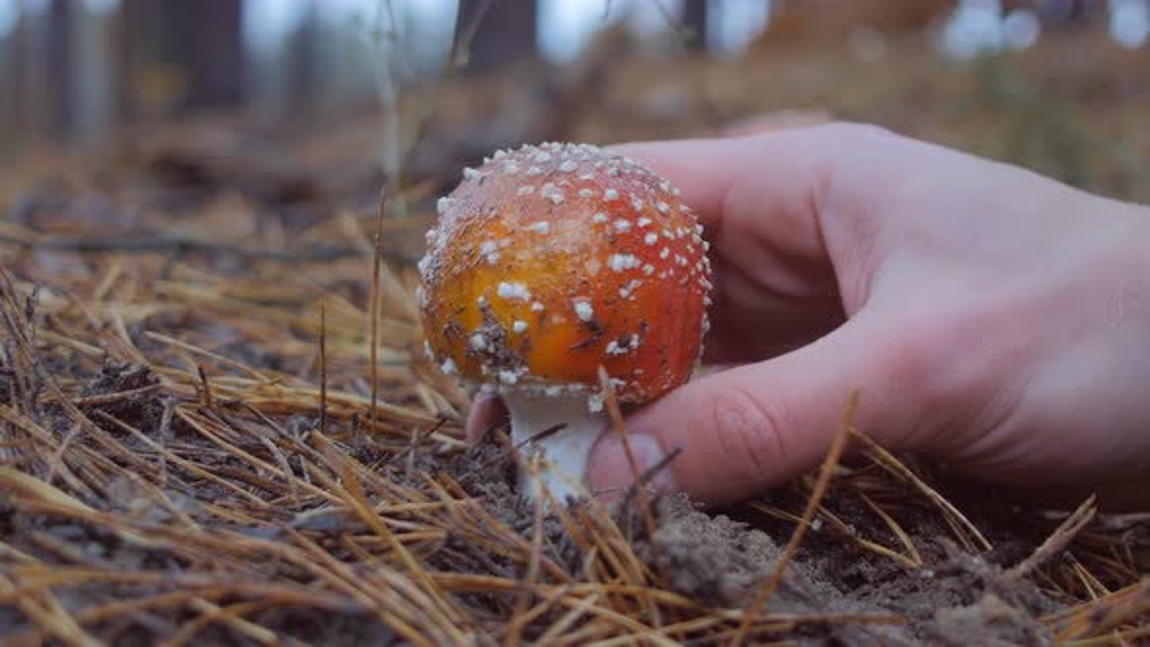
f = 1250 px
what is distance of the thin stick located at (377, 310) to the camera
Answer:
The thin stick located at (377, 310) sits about 272 mm away.
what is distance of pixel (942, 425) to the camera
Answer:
Pixel (942, 425) sits about 234 mm away.
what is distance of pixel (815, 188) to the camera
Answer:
Pixel (815, 188) sits about 266 mm away.
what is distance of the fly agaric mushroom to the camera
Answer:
The fly agaric mushroom sits about 224 mm away.
